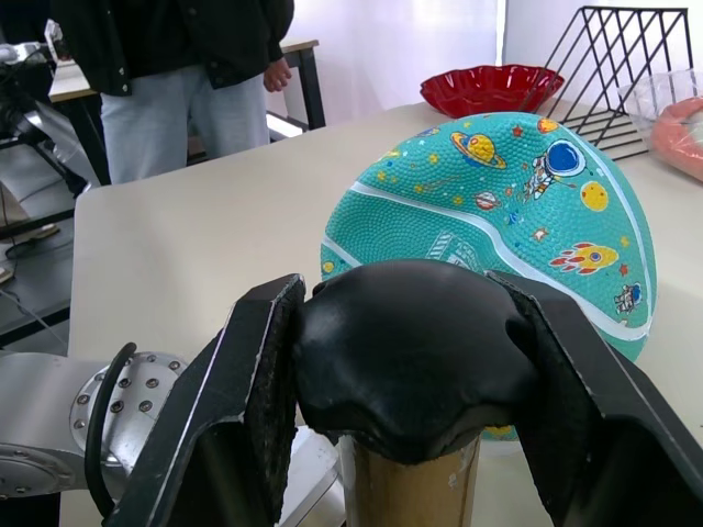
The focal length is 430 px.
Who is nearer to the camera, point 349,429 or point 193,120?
Point 349,429.
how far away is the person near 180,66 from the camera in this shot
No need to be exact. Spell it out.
Ninety-one centimetres.
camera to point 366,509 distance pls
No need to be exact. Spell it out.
Nine centimetres.
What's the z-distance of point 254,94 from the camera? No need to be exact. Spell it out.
One hundred two centimetres.
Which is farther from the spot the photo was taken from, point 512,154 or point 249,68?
Point 249,68.
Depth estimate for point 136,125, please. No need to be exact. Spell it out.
Ninety-five centimetres.
